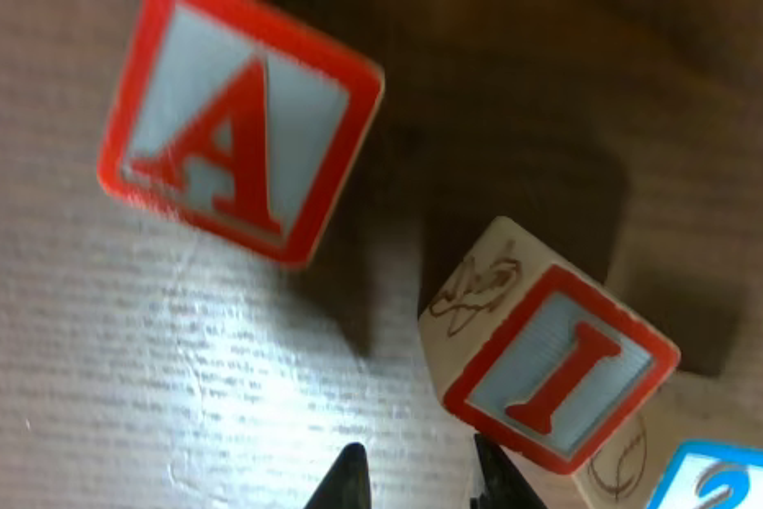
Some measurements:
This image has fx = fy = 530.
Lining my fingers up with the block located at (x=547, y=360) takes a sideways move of 23 mm right.
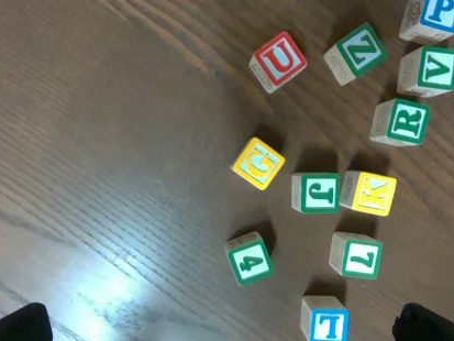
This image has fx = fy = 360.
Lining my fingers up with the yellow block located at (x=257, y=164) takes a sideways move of 28 mm right.
